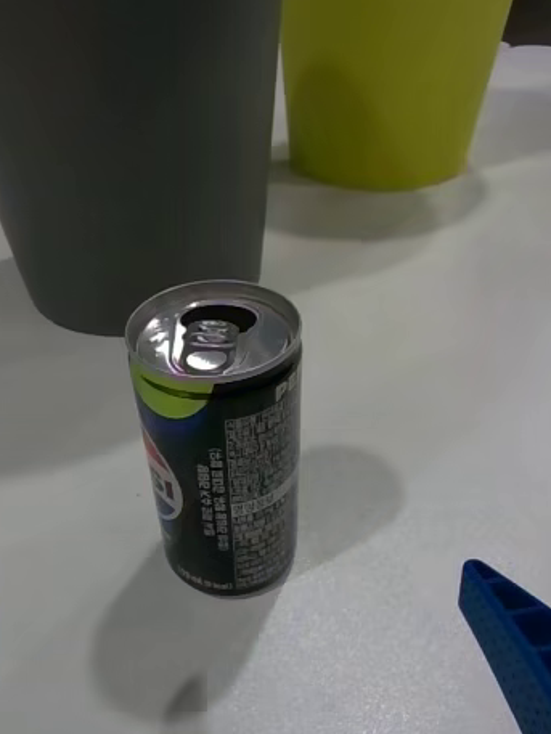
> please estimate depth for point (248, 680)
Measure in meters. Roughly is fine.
Roughly 0.21 meters
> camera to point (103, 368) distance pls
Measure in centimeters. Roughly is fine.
Roughly 35 centimeters
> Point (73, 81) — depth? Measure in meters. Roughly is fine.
Roughly 0.28 meters
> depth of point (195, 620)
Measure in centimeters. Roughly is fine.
Roughly 22 centimeters
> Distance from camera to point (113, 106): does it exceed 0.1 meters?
Yes
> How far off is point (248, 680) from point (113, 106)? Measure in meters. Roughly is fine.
Roughly 0.25 meters
